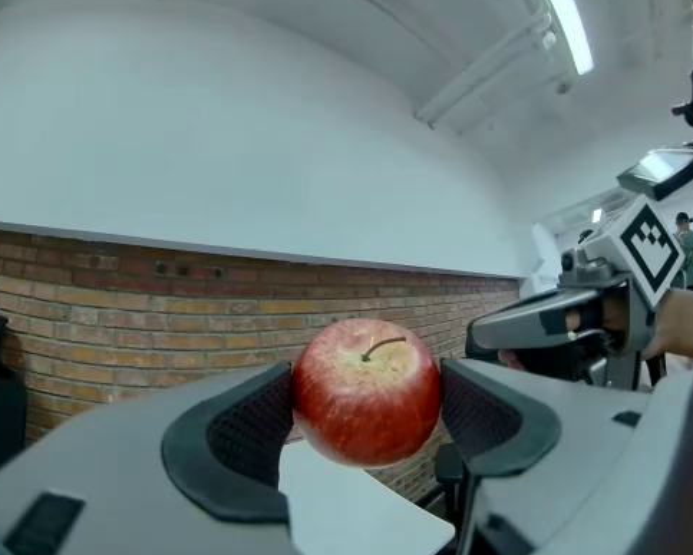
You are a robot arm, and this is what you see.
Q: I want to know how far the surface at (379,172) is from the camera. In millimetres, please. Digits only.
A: 1045
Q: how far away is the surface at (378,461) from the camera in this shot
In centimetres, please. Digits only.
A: 7.2
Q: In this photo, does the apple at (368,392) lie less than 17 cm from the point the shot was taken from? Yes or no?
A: yes
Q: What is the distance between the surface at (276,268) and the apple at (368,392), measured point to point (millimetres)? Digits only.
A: 790
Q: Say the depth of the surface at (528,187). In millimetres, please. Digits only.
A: 2134
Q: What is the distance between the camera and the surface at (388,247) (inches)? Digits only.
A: 37.4
